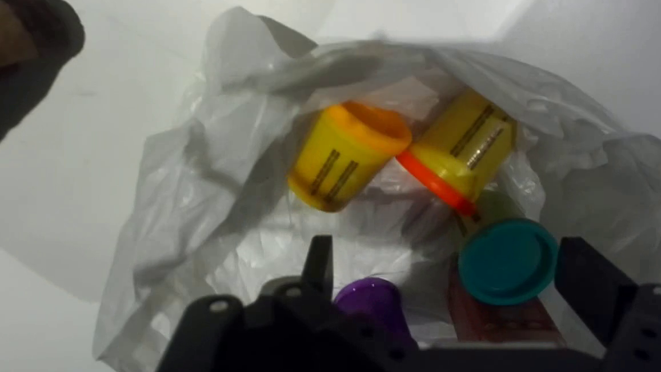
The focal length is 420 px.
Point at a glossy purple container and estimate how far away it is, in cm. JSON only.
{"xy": [371, 298], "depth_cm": 26.5}
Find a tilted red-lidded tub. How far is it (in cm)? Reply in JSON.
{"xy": [465, 142], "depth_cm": 20.3}
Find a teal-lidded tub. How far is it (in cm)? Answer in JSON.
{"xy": [508, 263], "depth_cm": 22.2}
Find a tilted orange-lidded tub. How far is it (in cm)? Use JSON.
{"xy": [327, 164], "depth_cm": 20.5}
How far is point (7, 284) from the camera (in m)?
0.278
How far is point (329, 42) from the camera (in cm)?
21.9
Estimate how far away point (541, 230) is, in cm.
20.8
